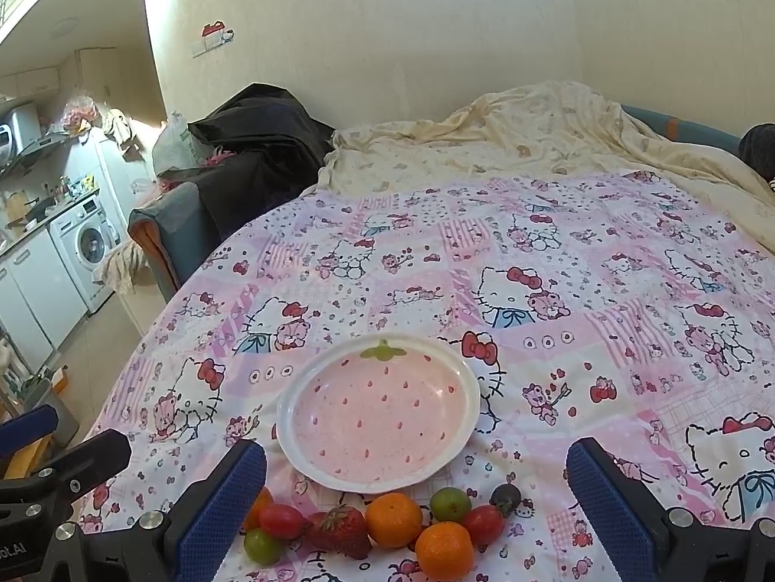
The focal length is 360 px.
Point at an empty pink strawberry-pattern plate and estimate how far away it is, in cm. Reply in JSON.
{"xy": [379, 418], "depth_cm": 35.7}
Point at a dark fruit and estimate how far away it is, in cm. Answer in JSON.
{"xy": [506, 497], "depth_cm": 25.6}
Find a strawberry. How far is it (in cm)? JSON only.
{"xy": [340, 530], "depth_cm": 22.1}
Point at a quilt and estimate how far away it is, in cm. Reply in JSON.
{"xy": [607, 311], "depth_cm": 39.3}
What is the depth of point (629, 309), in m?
0.388
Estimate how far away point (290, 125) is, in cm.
110.6
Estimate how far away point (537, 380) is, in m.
0.354
